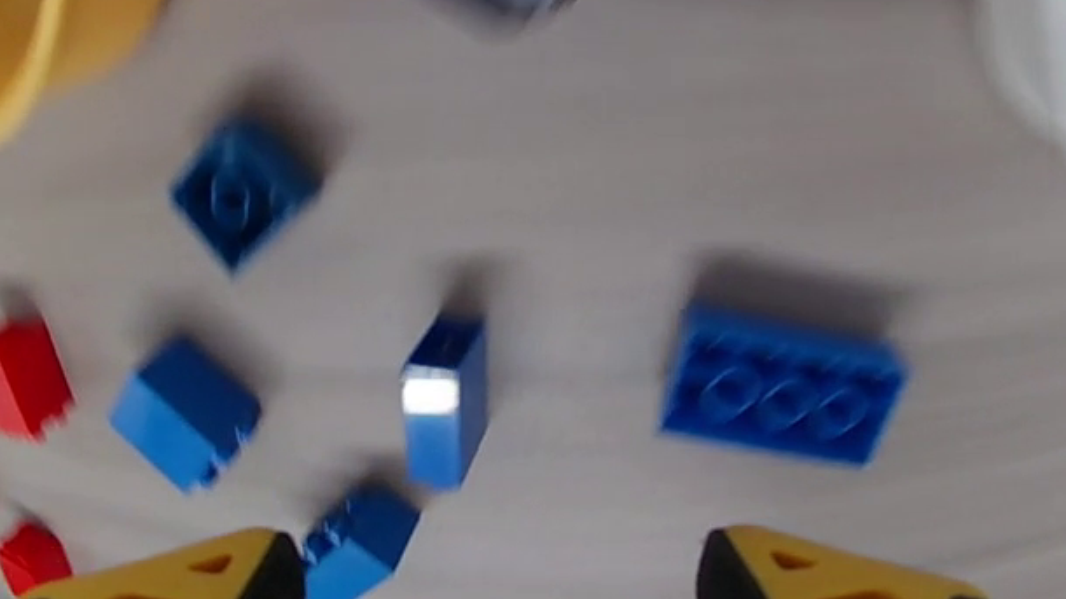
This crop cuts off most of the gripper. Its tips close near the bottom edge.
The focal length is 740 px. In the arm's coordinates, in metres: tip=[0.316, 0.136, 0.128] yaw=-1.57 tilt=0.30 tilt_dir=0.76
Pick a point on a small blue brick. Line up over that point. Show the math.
Small blue brick: pixel (446, 369)
Going straight down, the gripper lands at: (609, 277)
Offset right in the image ≈ -0.037 m
Offset up in the image ≈ -0.016 m
Image right, in the arm's axes = (cos(yaw), sin(yaw)) = (cos(-1.57), sin(-1.57)) = (0.001, -1.000)
Image up, in the arm's axes = (-sin(yaw), cos(yaw)) = (1.000, 0.001)
Move = offset right × image right + offset up × image up = -0.037 × (0.001, -1.000) + (-0.016) × (1.000, 0.001) = (-0.016, 0.037) m
New position = tip + move = (0.316, 0.136) + (-0.016, 0.037) = (0.300, 0.173) m
Distance to move = √((-0.016)² + 0.037²) = 0.040 m
Already lined up (within 0.02 m)? 0.040 ≥ 0.02, so no
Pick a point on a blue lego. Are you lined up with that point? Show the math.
Blue lego: pixel (184, 413)
Going straight down, the gripper lands at: (609, 277)
Offset right in the image ≈ -0.127 m
Offset up in the image ≈ -0.047 m
Image right, in the arm's axes = (cos(yaw), sin(yaw)) = (cos(-1.57), sin(-1.57)) = (0.001, -1.000)
Image up, in the arm's axes = (-sin(yaw), cos(yaw)) = (1.000, 0.001)
Move = offset right × image right + offset up × image up = -0.127 × (0.001, -1.000) + (-0.047) × (1.000, 0.001) = (-0.047, 0.127) m
New position = tip + move = (0.316, 0.136) + (-0.047, 0.127) = (0.269, 0.263) m
Distance to move = √((-0.047)² + 0.127²) = 0.135 m
Lined up (within 0.02 m)? 0.135 ≥ 0.02, so no
